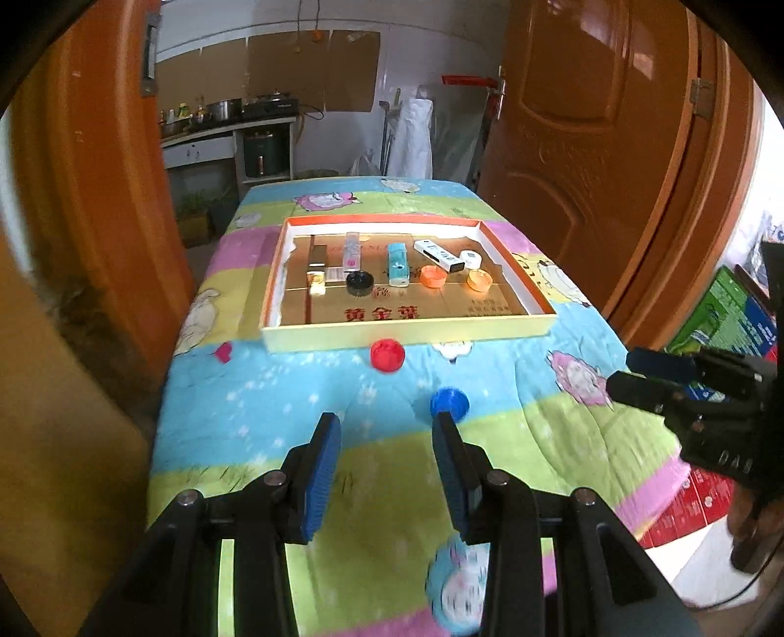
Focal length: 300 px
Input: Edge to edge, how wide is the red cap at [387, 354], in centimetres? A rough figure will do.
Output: 3 centimetres
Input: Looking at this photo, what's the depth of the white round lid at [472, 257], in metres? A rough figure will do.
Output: 0.37 metres
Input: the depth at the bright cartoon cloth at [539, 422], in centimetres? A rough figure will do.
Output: 23 centimetres
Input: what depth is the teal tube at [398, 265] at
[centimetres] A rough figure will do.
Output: 34 centimetres
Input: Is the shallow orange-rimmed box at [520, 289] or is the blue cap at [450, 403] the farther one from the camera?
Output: the shallow orange-rimmed box
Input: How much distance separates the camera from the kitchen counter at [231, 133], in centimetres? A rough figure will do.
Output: 118 centimetres
